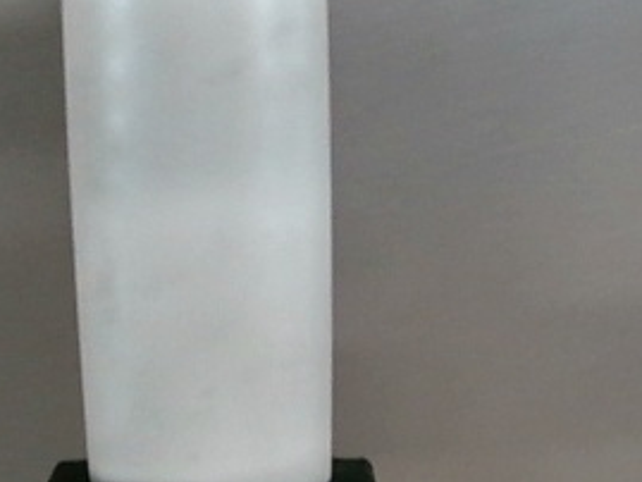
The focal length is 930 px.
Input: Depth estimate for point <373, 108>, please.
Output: approx. 8.2in
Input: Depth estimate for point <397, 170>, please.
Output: approx. 8.4in
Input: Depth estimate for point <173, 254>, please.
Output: approx. 5.3in
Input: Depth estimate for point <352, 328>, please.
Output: approx. 8.8in
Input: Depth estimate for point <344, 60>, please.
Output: approx. 8.1in
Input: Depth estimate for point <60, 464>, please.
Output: approx. 6.2in
